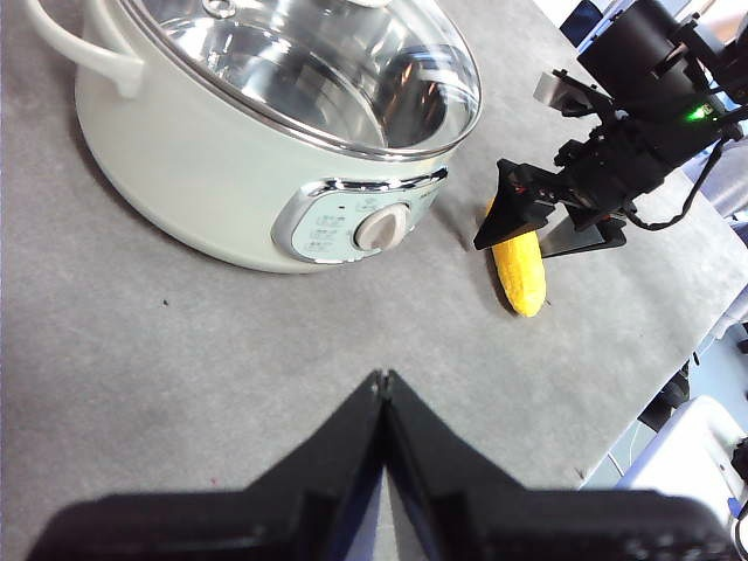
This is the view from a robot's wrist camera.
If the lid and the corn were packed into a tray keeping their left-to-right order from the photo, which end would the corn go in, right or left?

right

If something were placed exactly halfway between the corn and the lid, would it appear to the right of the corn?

no

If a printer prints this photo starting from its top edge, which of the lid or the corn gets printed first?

the lid

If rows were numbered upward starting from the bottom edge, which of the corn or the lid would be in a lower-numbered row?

the corn

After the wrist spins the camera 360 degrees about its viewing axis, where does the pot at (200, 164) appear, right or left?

left

